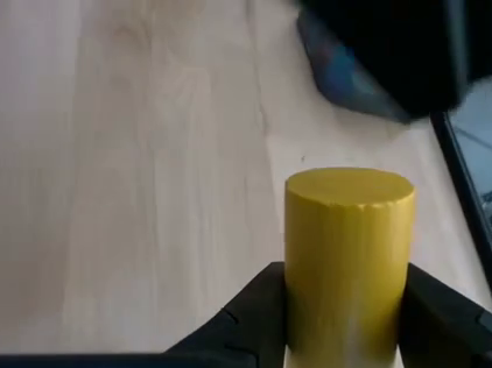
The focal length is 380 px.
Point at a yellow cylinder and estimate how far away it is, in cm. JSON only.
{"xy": [349, 203], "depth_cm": 7.6}
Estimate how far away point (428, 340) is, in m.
0.076
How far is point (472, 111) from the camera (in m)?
3.093
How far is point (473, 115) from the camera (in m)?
3.058
